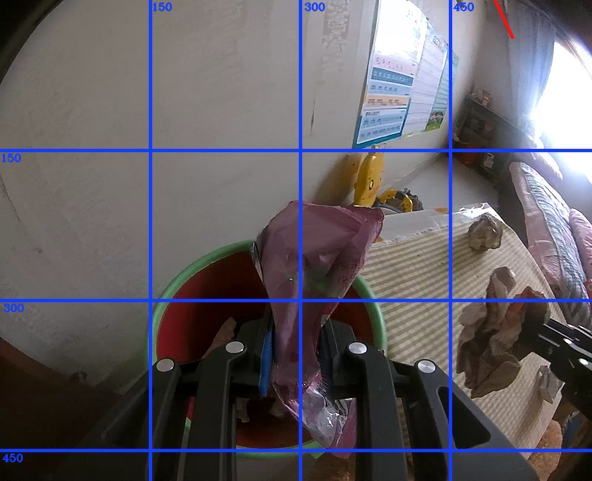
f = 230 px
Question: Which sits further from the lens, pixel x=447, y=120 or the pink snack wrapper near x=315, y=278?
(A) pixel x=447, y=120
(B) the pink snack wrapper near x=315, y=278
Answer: A

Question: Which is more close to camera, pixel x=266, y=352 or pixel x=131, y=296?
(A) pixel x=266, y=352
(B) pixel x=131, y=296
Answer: A

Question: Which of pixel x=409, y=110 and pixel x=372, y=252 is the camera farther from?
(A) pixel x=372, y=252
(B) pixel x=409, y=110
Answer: B

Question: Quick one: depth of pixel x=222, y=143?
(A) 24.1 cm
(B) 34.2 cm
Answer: B

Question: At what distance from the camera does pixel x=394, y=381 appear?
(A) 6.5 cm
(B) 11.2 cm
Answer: A

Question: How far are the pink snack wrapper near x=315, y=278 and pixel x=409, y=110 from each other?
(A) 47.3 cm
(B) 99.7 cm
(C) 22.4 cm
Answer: B

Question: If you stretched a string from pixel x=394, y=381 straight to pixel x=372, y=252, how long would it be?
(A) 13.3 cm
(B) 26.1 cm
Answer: B

